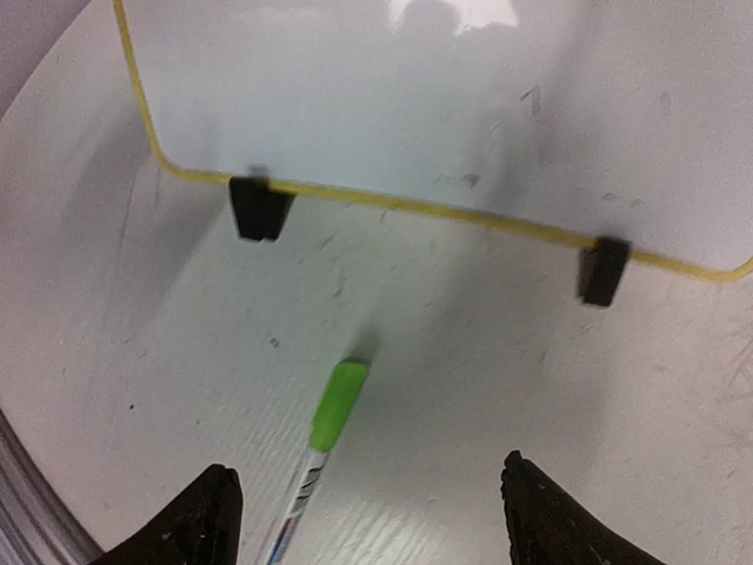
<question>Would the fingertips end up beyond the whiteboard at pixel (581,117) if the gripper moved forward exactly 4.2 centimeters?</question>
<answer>no</answer>
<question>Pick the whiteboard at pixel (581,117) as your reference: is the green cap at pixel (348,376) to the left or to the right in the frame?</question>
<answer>left</answer>
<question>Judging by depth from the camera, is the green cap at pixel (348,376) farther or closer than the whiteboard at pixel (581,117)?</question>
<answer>farther</answer>
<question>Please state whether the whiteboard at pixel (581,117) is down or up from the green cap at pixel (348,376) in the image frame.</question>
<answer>up</answer>
